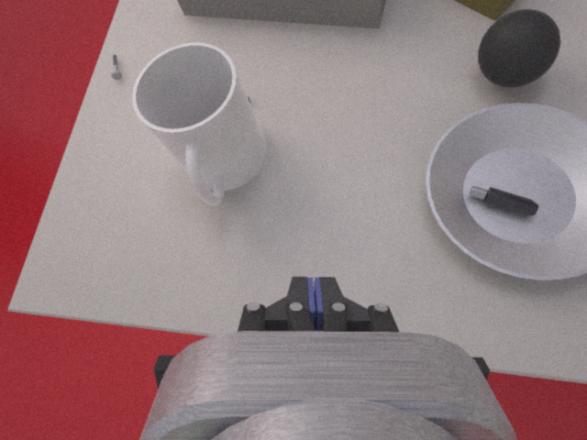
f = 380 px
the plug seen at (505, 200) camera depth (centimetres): 32.6
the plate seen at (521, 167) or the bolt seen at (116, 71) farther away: bolt
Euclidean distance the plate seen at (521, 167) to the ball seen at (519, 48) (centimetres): 10.3
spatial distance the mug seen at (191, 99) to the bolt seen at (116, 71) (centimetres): 15.1
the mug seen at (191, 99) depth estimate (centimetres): 37.9
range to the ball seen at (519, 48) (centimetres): 32.9
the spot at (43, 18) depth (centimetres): 192.8
